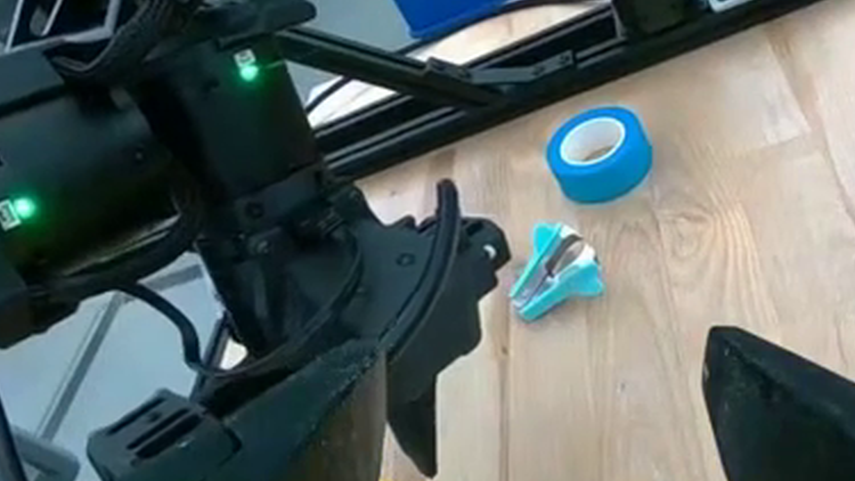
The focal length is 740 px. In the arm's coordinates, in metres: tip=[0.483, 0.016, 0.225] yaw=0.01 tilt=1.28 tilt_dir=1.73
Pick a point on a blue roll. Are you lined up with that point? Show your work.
Blue roll: pixel (598, 151)
Going straight down, the gripper lands: below the image
Offset right in the image ≈ -0.019 m
Offset up in the image ≈ 0.319 m
Image right, in the arm's axes = (cos(yaw), sin(yaw)) = (cos(0.01), sin(0.01)) = (1.000, 0.010)
Image up, in the arm's axes = (-sin(yaw), cos(yaw)) = (-0.010, 1.000)
Move = offset right * image right + offset up * image up = -0.019 * (1.000, 0.010) + 0.319 * (-0.010, 1.000) = (-0.022, 0.319) m
Goal = tip + move = (0.483, 0.016) + (-0.022, 0.319) = (0.461, 0.335) m
Length of the move = sqrt((-0.022)^2 + 0.319^2) = 0.320 m
Lined up (within 0.02 m)? 0.320 >= 0.02, so no
